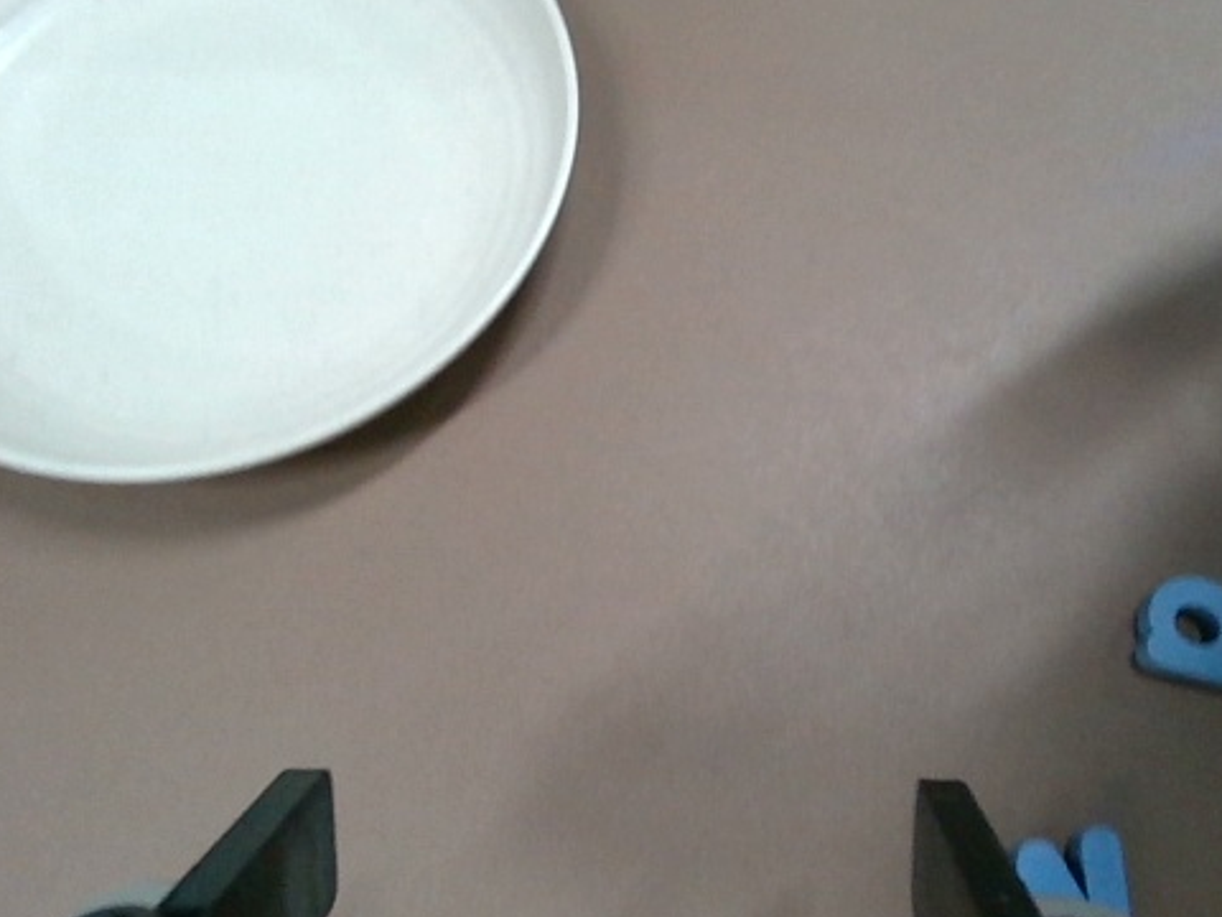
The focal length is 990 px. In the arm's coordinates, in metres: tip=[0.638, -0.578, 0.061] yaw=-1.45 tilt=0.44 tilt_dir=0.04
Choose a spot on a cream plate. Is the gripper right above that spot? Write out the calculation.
Cream plate: at (225, 98)
Where the gripper would land: (634, 824)
Offset right in the picture ≈ -0.118 m
Offset up in the picture ≈ 0.198 m
Picture right, in the arm's axes = (cos(yaw), sin(yaw)) = (cos(-1.45), sin(-1.45)) = (0.121, -0.993)
Picture up, in the arm's axes = (-sin(yaw), cos(yaw)) = (0.993, 0.121)
Move = offset right × picture right + offset up × picture up = -0.118 × (0.121, -0.993) + 0.198 × (0.993, 0.121) = (0.182, 0.141) m
New position = tip + move = (0.638, -0.578) + (0.182, 0.141) = (0.820, -0.437) m
Distance to move = √(0.182² + 0.141²) = 0.230 m
Lined up (within 0.02 m)? 0.230 ≥ 0.02, so no
